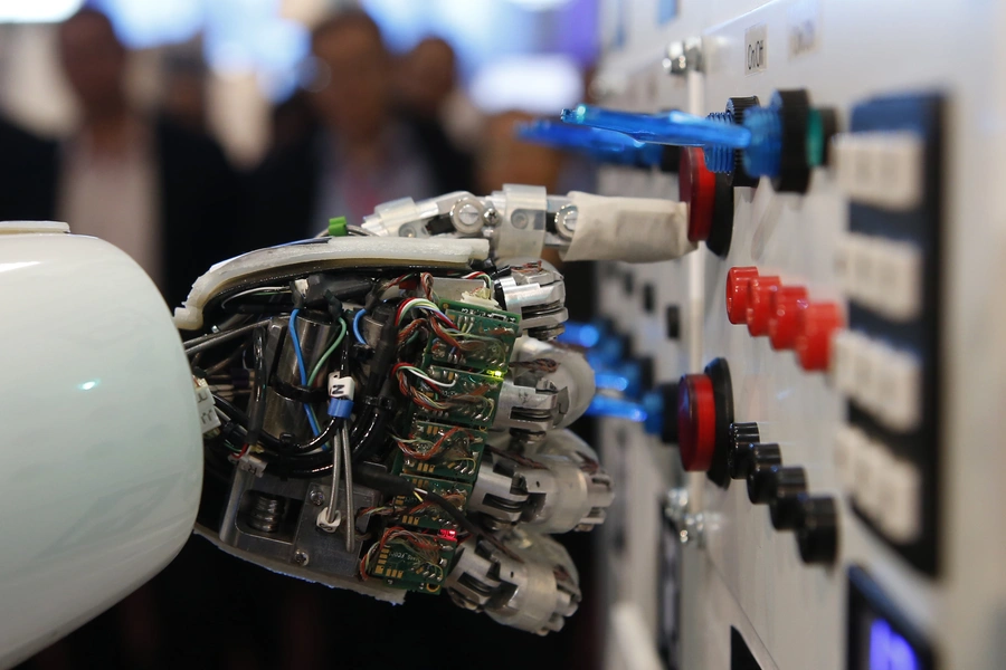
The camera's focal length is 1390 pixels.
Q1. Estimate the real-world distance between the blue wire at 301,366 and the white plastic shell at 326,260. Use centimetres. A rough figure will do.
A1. Roughly 4 centimetres.

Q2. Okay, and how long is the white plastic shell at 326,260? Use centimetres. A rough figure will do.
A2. Roughly 10 centimetres.

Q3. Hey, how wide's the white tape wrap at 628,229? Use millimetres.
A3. Just about 23 millimetres.

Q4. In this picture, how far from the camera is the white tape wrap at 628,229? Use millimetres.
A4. 491 millimetres.

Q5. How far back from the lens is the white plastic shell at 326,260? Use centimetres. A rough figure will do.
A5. Its depth is about 45 centimetres.

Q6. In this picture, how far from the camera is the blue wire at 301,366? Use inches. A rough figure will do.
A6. It's about 17 inches away.

